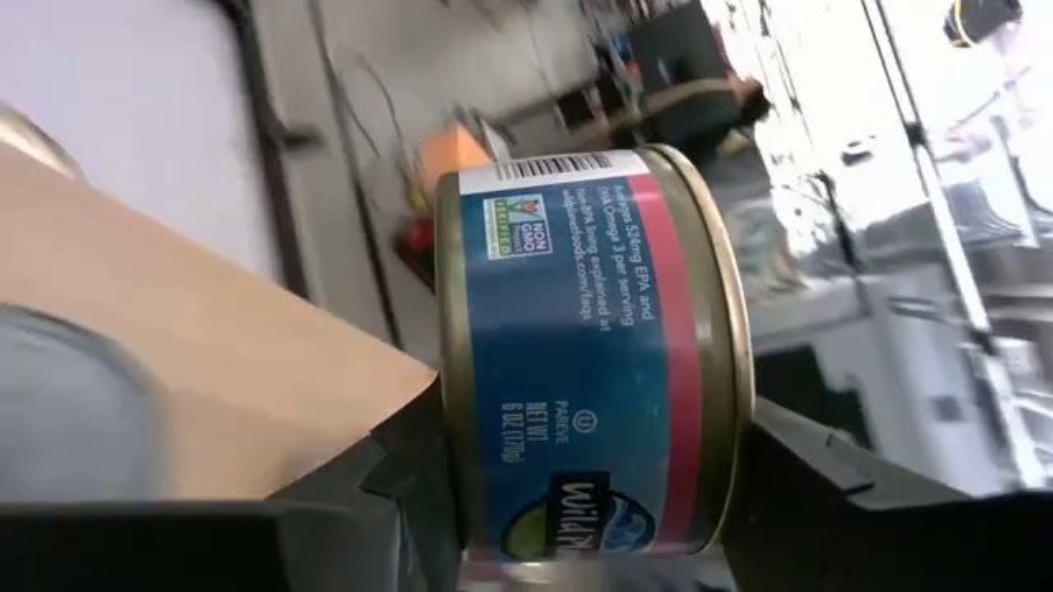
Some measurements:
In the real world, the longest dimension of the gold-lidded tin located at (594, 303) is about 2.8 in.
Along the camera's viewing axis, the gold-lidded tin located at (594, 303) is 3.2 in out.
The gold-lidded tin located at (594, 303) is approximately 1.8 in in width.
